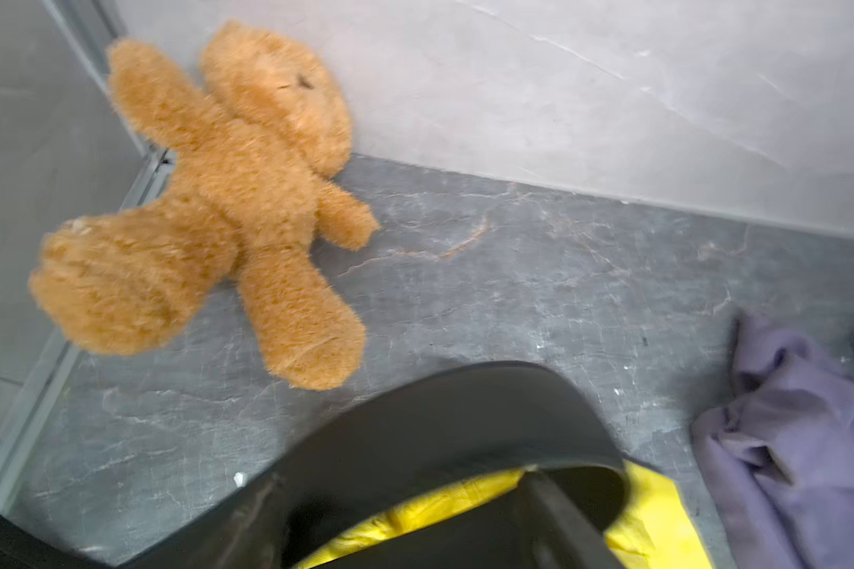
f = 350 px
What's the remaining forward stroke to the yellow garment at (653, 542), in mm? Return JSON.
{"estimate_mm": 101}
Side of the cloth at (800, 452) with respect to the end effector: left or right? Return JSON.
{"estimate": "right"}
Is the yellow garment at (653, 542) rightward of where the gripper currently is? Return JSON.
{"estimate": true}
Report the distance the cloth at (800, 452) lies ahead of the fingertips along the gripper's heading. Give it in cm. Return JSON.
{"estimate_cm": 11.6}
